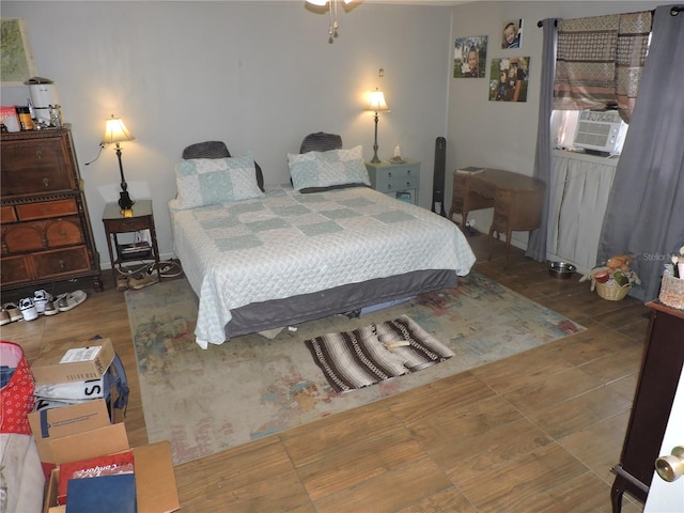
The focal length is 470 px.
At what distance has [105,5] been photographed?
12.6 feet

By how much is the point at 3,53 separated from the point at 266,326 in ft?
9.88

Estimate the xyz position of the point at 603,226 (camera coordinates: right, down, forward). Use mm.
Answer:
(2067, -241, 3697)

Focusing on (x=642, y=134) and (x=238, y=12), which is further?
(x=238, y=12)

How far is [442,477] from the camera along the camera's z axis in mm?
2078

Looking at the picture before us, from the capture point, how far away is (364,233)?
3.23 metres

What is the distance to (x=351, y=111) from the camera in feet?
16.3

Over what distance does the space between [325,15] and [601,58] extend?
2499 mm

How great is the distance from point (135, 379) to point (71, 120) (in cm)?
249

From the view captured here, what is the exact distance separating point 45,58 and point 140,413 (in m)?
3.05

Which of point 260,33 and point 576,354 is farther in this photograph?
point 260,33

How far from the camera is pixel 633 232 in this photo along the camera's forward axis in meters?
3.48

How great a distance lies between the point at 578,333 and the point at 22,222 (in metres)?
4.12

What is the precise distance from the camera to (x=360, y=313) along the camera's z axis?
136 inches

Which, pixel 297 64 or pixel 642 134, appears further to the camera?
pixel 297 64

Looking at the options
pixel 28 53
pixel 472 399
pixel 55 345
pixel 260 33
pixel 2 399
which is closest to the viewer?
pixel 2 399

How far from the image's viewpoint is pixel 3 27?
3.60 m

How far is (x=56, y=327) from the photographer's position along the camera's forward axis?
134 inches

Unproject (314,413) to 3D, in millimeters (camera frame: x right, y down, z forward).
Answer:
(-145, 831, 2482)

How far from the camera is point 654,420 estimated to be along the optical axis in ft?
5.21

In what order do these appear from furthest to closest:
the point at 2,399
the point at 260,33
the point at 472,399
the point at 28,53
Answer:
the point at 260,33, the point at 28,53, the point at 472,399, the point at 2,399

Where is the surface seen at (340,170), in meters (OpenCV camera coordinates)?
(-0.02, -0.81, 4.42)

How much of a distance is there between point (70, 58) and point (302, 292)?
285 cm
